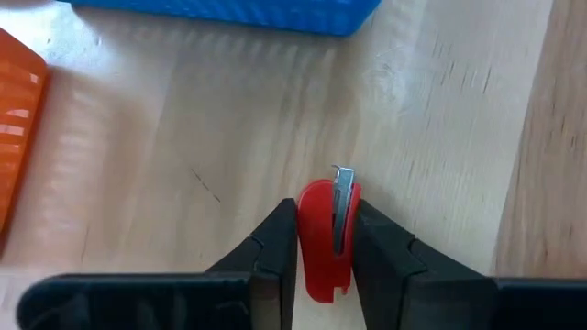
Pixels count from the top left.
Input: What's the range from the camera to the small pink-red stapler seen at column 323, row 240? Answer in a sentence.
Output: The small pink-red stapler seen at column 323, row 240 sits 0.093 m from the camera.
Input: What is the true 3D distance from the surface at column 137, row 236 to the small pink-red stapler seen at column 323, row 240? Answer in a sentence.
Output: A straight line from the surface at column 137, row 236 to the small pink-red stapler seen at column 323, row 240 would be 0.068 m long.
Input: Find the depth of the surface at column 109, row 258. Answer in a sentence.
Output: Seen from the camera, the surface at column 109, row 258 lies at a depth of 0.108 m.
